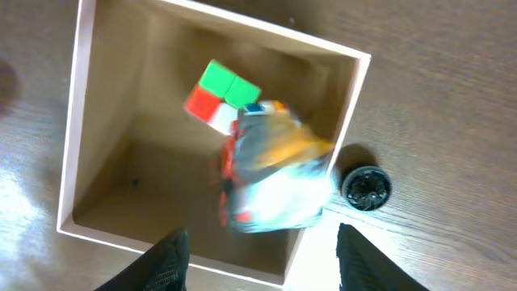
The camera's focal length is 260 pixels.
how far left or right do the fingers have to go to be in line with the multicoloured cube seen at (223, 93)
[A] 2.9 cm left
[B] 2.9 cm right
A
What's the approach distance from the fingertips to the multicoloured cube seen at (223, 93)?
[A] 30.5 cm
[B] 15.4 cm
B
wrist camera vertical offset from the tool axis to the multicoloured cube seen at (223, 93)
1.7 cm up
